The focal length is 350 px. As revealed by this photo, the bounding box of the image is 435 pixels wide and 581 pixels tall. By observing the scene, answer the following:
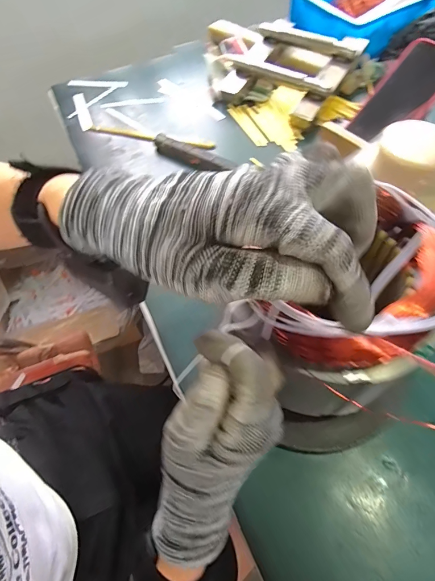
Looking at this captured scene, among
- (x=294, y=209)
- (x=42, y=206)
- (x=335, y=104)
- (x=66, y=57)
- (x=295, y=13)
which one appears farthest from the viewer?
(x=66, y=57)

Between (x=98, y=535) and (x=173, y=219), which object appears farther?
(x=98, y=535)

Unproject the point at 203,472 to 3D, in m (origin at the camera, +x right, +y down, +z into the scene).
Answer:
(-0.007, 0.101, 0.205)

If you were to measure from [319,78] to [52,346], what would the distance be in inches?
25.13

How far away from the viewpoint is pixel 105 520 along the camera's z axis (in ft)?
1.385

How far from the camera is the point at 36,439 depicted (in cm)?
43.5

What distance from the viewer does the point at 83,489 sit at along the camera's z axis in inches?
16.73

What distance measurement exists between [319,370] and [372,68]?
60.9 cm

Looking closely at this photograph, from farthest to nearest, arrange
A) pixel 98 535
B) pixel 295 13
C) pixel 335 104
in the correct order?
pixel 295 13 → pixel 335 104 → pixel 98 535

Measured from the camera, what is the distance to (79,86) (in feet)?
2.052

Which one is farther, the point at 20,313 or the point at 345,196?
the point at 20,313

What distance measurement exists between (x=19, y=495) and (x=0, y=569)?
104 mm

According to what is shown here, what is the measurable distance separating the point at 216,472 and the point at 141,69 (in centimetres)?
70.7

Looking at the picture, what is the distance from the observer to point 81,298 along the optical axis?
3.347 ft

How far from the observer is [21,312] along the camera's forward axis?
1036mm

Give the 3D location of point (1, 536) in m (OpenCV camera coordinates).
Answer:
(-0.138, 0.156, 0.242)

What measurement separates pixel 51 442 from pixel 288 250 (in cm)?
42.5

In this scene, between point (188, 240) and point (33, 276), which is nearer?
point (188, 240)

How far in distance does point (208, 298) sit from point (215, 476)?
0.113 m

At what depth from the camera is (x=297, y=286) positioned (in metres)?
0.143

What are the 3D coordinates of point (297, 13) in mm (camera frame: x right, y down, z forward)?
(159, -553, 653)

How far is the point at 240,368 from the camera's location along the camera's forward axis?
186 mm

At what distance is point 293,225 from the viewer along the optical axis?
5.36 inches
